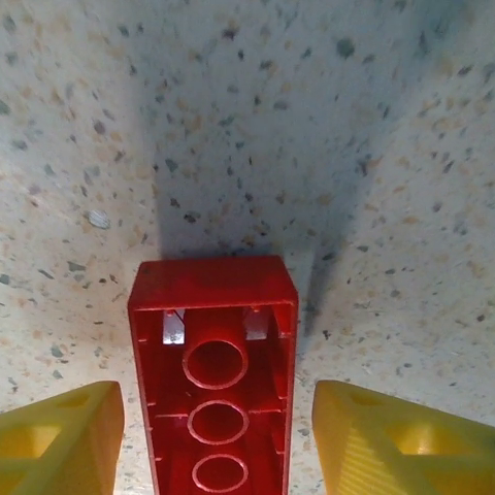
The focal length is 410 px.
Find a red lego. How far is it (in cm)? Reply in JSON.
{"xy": [213, 322], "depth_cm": 8.1}
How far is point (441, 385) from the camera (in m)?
0.113
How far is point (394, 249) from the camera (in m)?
0.096
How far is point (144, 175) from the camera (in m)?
0.088
